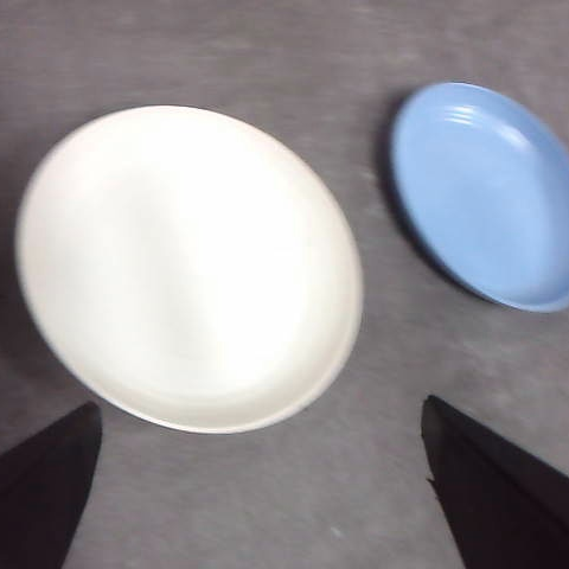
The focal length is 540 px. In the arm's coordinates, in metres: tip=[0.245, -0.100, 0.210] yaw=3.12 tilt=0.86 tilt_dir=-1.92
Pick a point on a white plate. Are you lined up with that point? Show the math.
White plate: pixel (190, 273)
Where the gripper would land if lowered straight down: (144, 487)
Error right in the picture: about 0.015 m
Error up in the picture: about 0.125 m
Picture right, in the arm's axes = (cos(yaw), sin(yaw)) = (cos(3.12), sin(3.12)) = (-1.000, 0.022)
Picture up, in the arm's axes = (-sin(yaw), cos(yaw)) = (-0.022, -1.000)
Move = error right * picture right + error up * picture up = 0.015 * (-1.000, 0.022) + 0.125 * (-0.022, -1.000) = (-0.018, -0.125) m
New position = tip + move = (0.245, -0.100) + (-0.018, -0.125) = (0.227, -0.225) m
Length of the move = sqrt((-0.018)^2 + (-0.125)^2) = 0.126 m
Lined up (within 0.02 m)? 0.126 >= 0.02, so no
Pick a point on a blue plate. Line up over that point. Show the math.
Blue plate: pixel (496, 198)
Where the gripper would land if lowered straight down: (144, 487)
Error right in the picture: about 0.275 m
Error up in the picture: about 0.236 m
Picture right, in the arm's axes = (cos(yaw), sin(yaw)) = (cos(3.12), sin(3.12)) = (-1.000, 0.022)
Picture up, in the arm's axes = (-sin(yaw), cos(yaw)) = (-0.022, -1.000)
Move = error right * picture right + error up * picture up = 0.275 * (-1.000, 0.022) + 0.236 * (-0.022, -1.000) = (-0.280, -0.230) m
New position = tip + move = (0.245, -0.100) + (-0.280, -0.230) = (-0.035, -0.330) m
Length of the move = sqrt((-0.280)^2 + (-0.230)^2) = 0.362 m
Lined up to begin with (within 0.02 m)? 0.362 >= 0.02, so no
